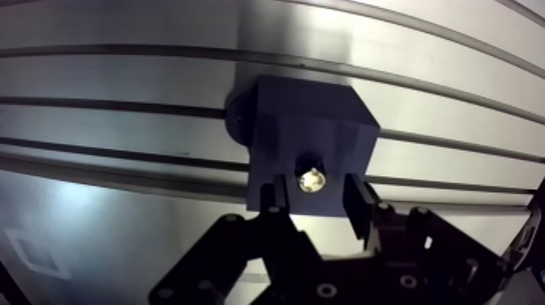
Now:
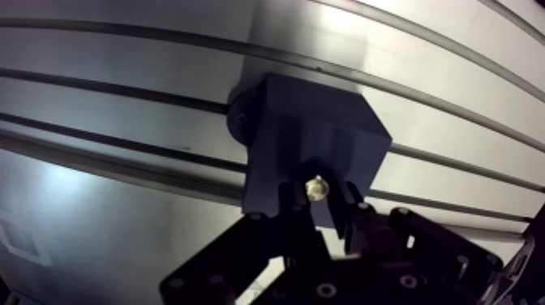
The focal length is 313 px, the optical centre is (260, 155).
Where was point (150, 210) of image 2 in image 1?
[159, 215]
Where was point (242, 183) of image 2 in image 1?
[245, 182]
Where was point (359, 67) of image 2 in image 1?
[344, 60]
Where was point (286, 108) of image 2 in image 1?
[271, 108]
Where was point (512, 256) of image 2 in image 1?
[519, 229]
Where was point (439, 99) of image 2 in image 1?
[426, 82]
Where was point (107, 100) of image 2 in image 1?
[107, 116]
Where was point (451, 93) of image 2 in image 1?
[437, 75]
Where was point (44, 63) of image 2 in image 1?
[43, 87]
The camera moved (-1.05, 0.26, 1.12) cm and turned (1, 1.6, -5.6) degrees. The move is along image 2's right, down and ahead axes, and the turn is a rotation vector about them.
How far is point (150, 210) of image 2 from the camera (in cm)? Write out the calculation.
Match in image 1: (159, 215)
Lens distortion: too large to triangulate
Depth by eye ≈ 27.8 cm
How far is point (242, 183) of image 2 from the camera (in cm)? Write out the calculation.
Match in image 1: (245, 182)
Lens distortion: small
Corrected for the turn = (245, 182) rotated by (-1, -1.6, 5.6) degrees = (233, 186)
Shift in x = 233 - 242 = -9 px, too small to triangulate
Depth by eye ≈ 27.5 cm
